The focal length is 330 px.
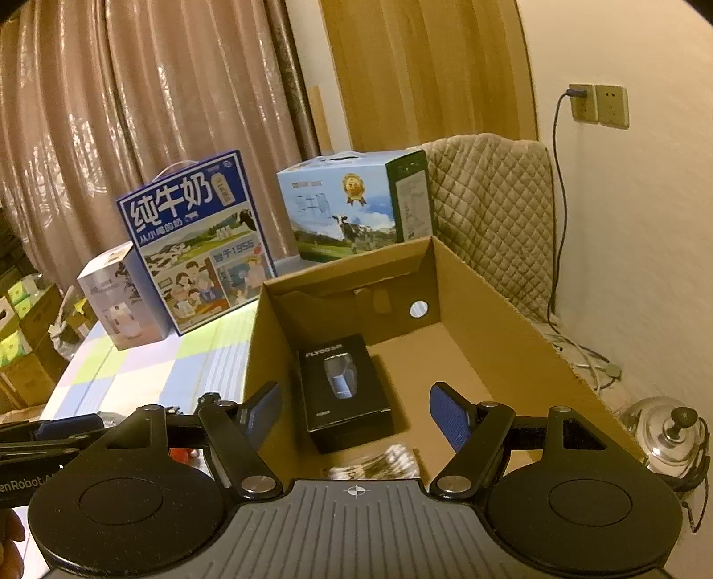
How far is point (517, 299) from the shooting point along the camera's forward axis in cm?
82.3

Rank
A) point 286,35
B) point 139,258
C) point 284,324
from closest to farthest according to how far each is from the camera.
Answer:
point 284,324, point 139,258, point 286,35

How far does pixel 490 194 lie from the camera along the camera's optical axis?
699 mm

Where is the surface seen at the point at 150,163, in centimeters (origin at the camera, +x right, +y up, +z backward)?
(-93.7, 66.3, -121.0)

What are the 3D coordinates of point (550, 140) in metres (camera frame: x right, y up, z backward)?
(0.493, 0.424, -0.664)

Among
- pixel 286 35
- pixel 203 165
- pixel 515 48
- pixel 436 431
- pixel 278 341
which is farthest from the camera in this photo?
pixel 286 35

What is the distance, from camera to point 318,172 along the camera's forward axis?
55.4 cm

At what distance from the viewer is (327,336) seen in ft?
1.388

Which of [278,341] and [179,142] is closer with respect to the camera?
[278,341]

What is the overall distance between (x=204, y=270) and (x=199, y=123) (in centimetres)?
111.5

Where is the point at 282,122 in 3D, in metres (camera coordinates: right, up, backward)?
(-0.310, 0.784, -1.232)

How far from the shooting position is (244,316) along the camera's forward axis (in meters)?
0.578

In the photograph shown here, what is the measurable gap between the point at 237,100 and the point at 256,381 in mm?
1414

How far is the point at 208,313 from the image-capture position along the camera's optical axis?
575 millimetres

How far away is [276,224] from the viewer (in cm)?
141.4

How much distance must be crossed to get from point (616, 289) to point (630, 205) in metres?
0.206

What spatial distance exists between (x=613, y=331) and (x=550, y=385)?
26.01 inches

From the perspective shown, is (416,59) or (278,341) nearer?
(278,341)

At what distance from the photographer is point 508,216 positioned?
727 millimetres

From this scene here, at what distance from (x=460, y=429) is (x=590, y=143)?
773mm

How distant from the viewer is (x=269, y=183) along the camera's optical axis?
4.519 ft

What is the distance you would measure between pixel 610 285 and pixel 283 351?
0.740 meters

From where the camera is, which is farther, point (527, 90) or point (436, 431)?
point (527, 90)
